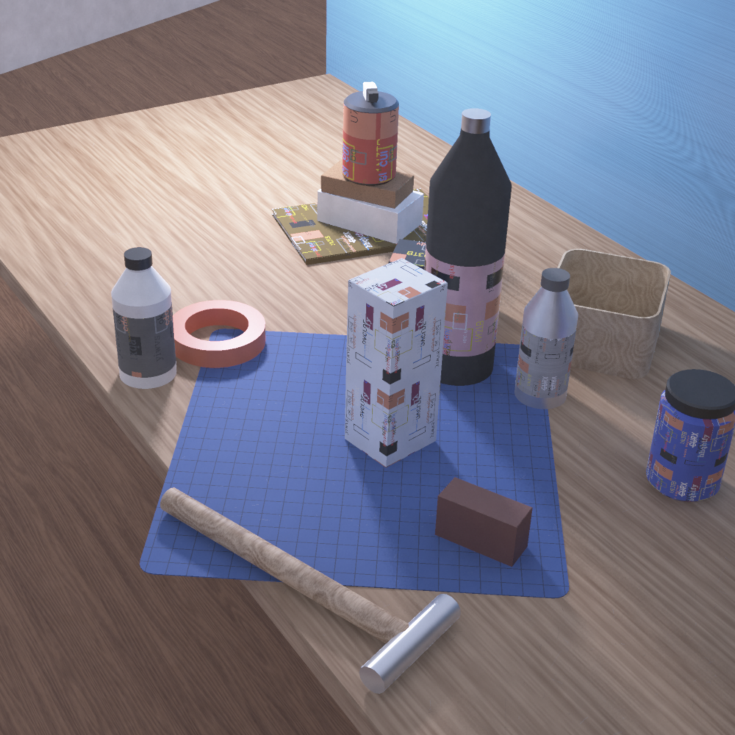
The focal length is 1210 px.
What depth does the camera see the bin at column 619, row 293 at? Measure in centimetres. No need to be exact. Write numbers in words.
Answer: One hundred fifty-one centimetres.
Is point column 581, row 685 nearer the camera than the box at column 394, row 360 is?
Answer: Yes.
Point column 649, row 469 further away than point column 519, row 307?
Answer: No.
